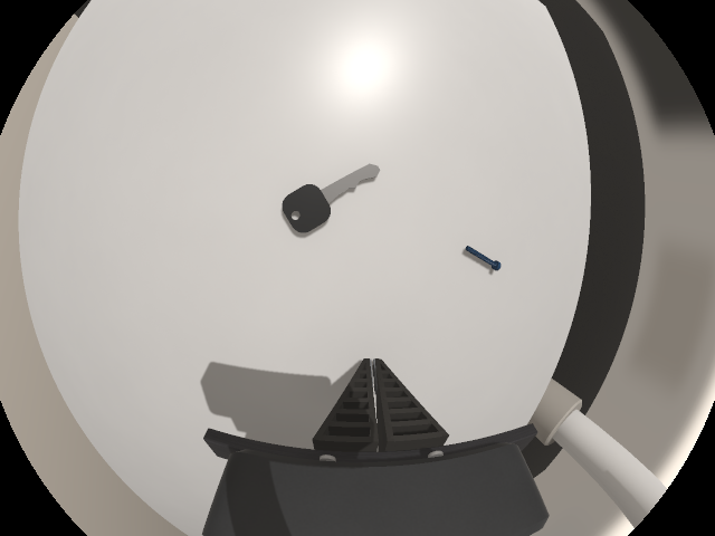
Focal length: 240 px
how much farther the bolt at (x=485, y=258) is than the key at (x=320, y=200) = 2.1 centimeters
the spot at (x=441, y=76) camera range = 9.7 centimeters
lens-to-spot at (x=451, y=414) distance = 14.8 centimeters
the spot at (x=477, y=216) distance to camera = 11.8 centimeters
